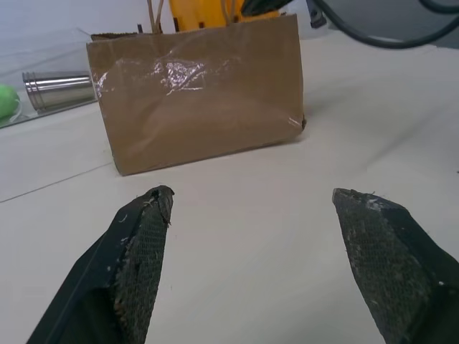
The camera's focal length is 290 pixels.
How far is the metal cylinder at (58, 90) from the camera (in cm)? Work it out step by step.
Physical size ≈ 5.9 cm
Edges: (57, 72), (61, 110)
Size in pixels = √((61 - 57)² + (110 - 72)²) = 38 px
Depth = focal length · physical size / size in pixels = 290 · 5.9 / 38 = 45.0 cm
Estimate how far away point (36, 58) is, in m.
0.537
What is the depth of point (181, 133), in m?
0.285
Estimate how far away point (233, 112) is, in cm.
28.8
